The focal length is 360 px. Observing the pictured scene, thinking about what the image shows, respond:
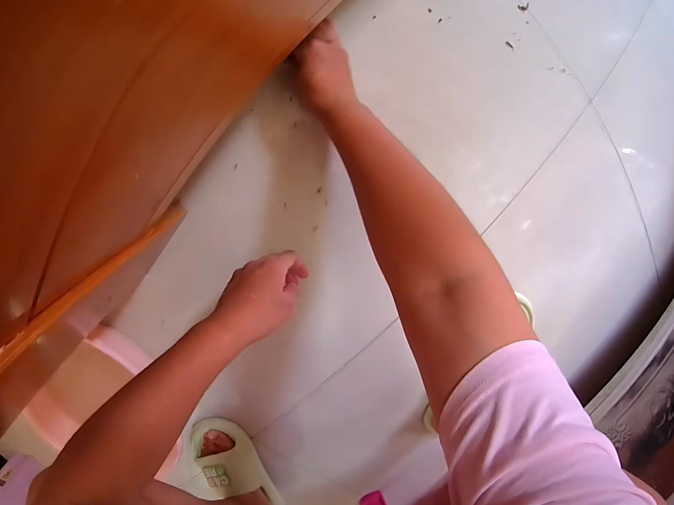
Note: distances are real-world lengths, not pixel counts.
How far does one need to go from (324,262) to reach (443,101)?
259 mm

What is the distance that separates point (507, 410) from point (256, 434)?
1.677 feet

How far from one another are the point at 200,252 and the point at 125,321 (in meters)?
0.172

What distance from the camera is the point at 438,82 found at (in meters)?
0.398

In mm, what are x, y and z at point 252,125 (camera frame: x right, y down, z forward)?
(-96, -152, 394)

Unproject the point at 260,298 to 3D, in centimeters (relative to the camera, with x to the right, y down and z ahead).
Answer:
(-7.0, 4.3, 32.1)

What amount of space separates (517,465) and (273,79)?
42.0cm

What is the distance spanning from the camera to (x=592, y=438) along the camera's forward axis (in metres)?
0.127

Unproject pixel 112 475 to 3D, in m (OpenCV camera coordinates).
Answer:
(-0.161, 0.166, 0.185)

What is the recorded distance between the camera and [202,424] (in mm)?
523

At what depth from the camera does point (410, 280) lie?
0.254m

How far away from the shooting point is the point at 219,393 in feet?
1.680

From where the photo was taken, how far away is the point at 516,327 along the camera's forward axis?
0.646 feet

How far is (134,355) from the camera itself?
0.413 metres

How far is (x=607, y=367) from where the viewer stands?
0.531 meters

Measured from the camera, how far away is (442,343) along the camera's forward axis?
205mm
